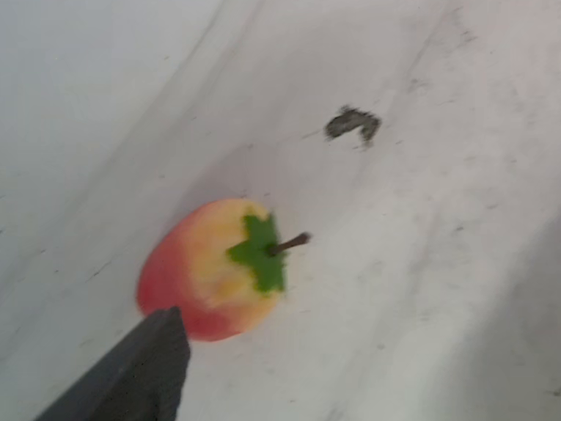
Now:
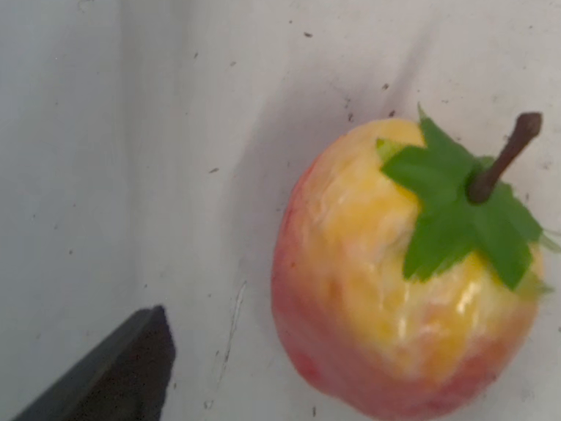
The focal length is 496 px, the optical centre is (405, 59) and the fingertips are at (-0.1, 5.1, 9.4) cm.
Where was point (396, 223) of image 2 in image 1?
[234, 239]
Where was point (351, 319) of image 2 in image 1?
[194, 261]
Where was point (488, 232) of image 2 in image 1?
[263, 266]
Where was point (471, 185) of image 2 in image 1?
[270, 247]
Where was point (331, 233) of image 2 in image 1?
[208, 226]
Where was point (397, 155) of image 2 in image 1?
[250, 216]
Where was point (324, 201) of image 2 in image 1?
[213, 213]
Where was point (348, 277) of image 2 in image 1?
[204, 245]
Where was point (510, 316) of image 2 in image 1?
[250, 302]
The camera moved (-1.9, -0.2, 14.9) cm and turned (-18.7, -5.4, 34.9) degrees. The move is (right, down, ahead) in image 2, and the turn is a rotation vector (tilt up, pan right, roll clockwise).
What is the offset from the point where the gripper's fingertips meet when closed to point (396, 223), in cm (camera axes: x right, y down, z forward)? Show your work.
Match in image 1: (234, 239)
Lens distortion: small, but non-square pixels can throw off triangulation
Depth by eye ≈ 9.0 cm
Right of the camera ≈ -0.2 cm
Down from the camera ≈ 2.8 cm
From the fingertips = (right, down, depth) - fingertips = (-0.2, 2.8, 9.0) - (-0.1, 5.1, 9.4) = (-0.1, -2.3, -0.4) cm
Between the fingers? no
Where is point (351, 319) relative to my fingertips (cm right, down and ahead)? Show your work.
Match in image 1: (194, 261)
Lens distortion: small
Without the rotation = (194, 261) rotated by (18.7, 5.4, -34.9) degrees = (352, 154)
Parallax in y = 154 - 319 = -165 px
Pixels from centre = 154 - 59 = 95 px
Depth = (focal length * move down - pixels from centre * move ahead) / parallax = (496 * (-0.2) - 95 * 14.9) / (-165) = (-99.2 - 1415.5) / (-165) = -1514.7 / (-165) = 9.2 cm
Right of the camera ≈ -1.0 cm
Down from the camera ≈ 4.5 cm
From the fingertips = (right, down, depth) - fingertips = (-1.0, 4.5, 9.2) - (-0.1, 5.1, 9.4) = (-0.9, -0.6, -0.2) cm
Between the fingers? yes
